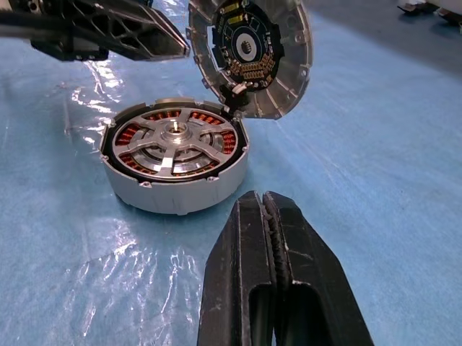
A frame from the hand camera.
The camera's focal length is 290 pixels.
**How wide is the motor housing, so I know how far to open the claw?
A. 4.1 centimetres
B. 8.4 centimetres**
B

**Distance from camera: which is greater, the spoked rotor or the motor housing?
A. the motor housing
B. the spoked rotor**
B

**how far is it the motor housing to the lid
A. 4.2 centimetres
B. 9.2 centimetres
C. 13.6 centimetres
D. 6.2 centimetres**
B

